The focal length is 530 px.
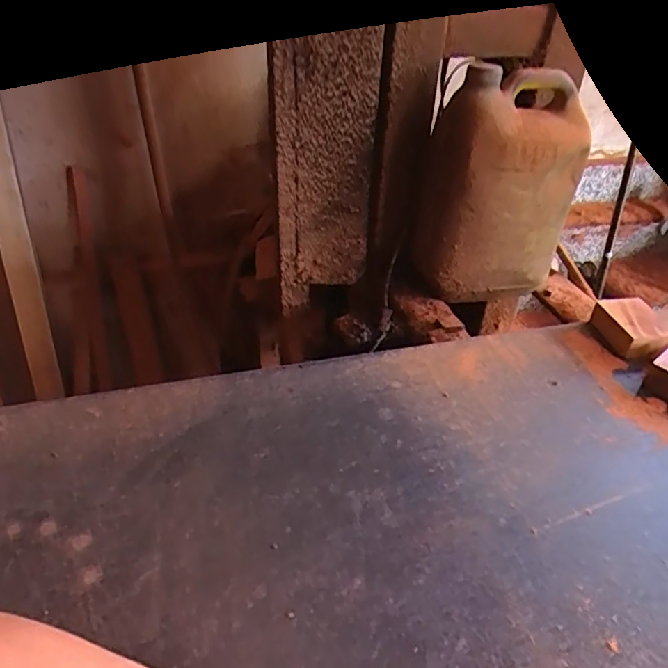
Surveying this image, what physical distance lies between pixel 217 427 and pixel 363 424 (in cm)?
12.9

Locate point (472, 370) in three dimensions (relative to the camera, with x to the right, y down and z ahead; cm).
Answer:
(14.1, 3.7, 53.8)

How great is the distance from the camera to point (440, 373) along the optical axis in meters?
0.542

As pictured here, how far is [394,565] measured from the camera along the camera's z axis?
37.0cm

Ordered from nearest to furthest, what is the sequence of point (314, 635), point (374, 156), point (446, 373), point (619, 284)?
point (314, 635) → point (446, 373) → point (374, 156) → point (619, 284)

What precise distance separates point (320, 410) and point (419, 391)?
0.102 m

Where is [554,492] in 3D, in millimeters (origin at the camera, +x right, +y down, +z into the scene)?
(177, 127, 425)

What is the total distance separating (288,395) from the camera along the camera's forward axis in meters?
0.500

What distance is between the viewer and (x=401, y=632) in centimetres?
33.4

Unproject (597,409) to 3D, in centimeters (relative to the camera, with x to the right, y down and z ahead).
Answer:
(25.0, 7.2, 50.2)

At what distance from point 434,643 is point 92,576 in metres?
0.228

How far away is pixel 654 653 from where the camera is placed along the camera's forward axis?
329 millimetres

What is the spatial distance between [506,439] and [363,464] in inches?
5.15

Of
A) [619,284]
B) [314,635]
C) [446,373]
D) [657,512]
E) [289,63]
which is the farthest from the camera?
[619,284]

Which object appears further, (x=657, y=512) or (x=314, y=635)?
(x=657, y=512)

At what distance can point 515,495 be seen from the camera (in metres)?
0.420

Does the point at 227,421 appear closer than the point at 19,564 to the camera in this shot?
No

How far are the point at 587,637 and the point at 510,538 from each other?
74 mm

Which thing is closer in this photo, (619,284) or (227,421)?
(227,421)

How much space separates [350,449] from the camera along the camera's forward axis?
451mm

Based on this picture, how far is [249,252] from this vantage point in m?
1.246

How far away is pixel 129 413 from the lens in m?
0.467

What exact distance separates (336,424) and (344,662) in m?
0.195
